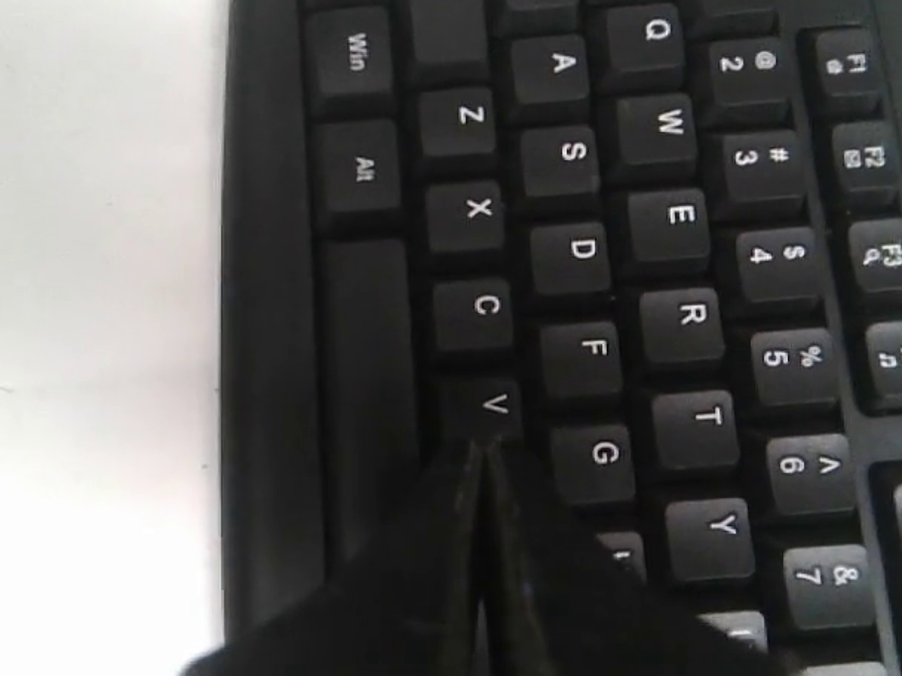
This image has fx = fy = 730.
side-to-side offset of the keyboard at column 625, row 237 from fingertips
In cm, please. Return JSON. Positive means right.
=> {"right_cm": 2.8}
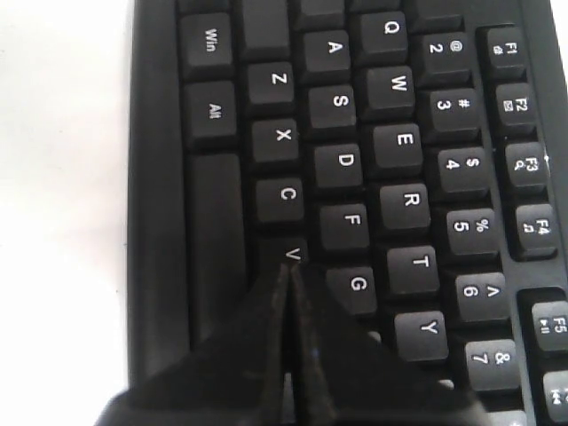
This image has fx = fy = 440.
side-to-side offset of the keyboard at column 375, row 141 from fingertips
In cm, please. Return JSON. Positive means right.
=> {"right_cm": 2.8}
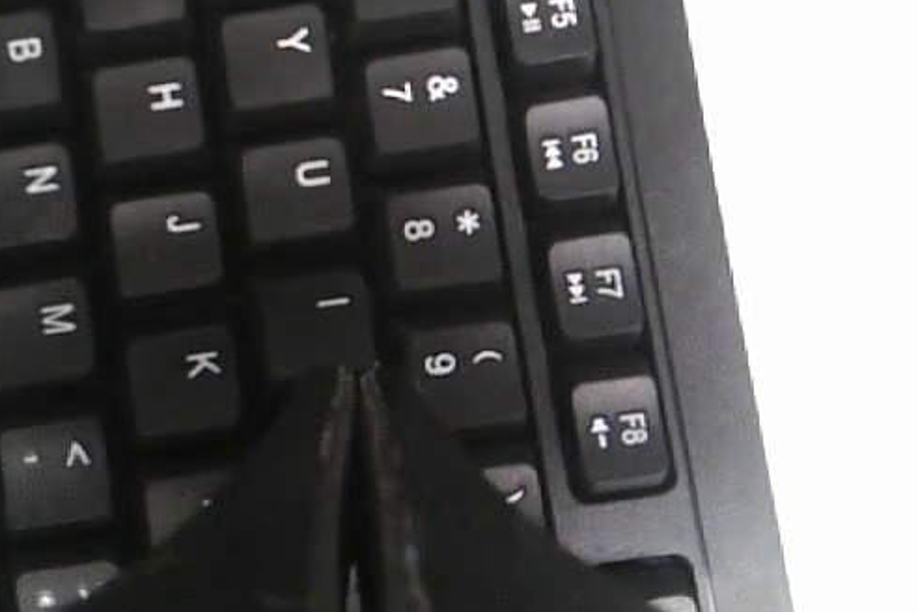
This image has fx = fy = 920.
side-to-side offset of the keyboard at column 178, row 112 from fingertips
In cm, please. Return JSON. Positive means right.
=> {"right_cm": -2.4}
